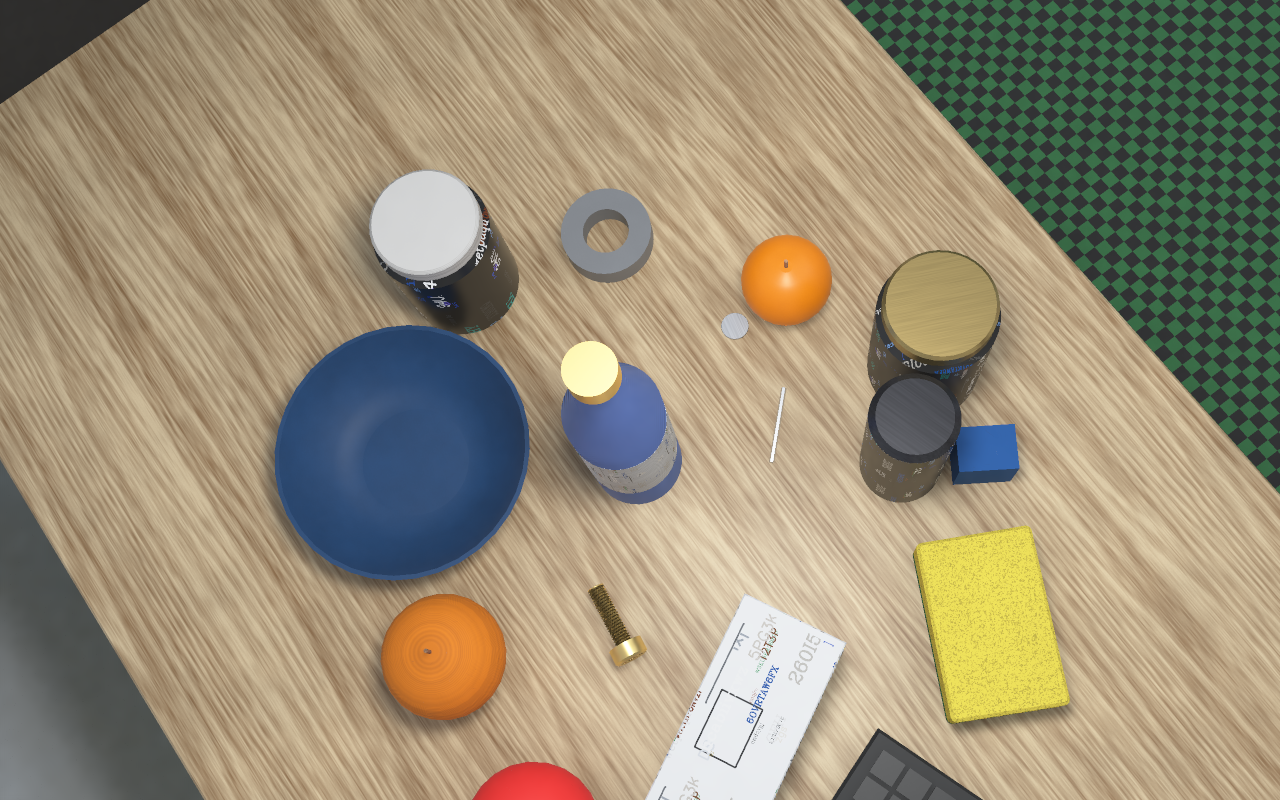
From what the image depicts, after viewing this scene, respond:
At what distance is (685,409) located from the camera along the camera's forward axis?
38.58 inches

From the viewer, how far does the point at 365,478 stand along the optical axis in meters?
0.988

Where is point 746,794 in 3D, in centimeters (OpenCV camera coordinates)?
(6.2, 23.1, 84.8)

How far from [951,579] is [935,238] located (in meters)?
0.240

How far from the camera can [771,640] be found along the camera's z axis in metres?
0.868

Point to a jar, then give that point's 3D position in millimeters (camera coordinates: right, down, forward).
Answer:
[935, 322], at (171, -45, 836)

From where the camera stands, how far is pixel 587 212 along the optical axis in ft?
3.289

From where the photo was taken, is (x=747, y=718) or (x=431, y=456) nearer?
(x=747, y=718)

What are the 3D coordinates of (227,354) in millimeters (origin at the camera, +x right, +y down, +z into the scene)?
(-292, -32, 1026)

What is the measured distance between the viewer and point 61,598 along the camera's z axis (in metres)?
1.415

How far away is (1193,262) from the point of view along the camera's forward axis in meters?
1.596

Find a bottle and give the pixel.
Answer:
[618, 424]

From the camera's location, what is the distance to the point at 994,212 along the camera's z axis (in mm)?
991

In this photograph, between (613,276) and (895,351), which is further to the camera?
(613,276)

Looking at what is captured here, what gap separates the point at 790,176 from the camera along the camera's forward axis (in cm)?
101.3

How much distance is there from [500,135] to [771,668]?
0.434 meters

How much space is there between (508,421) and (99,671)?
0.643 metres
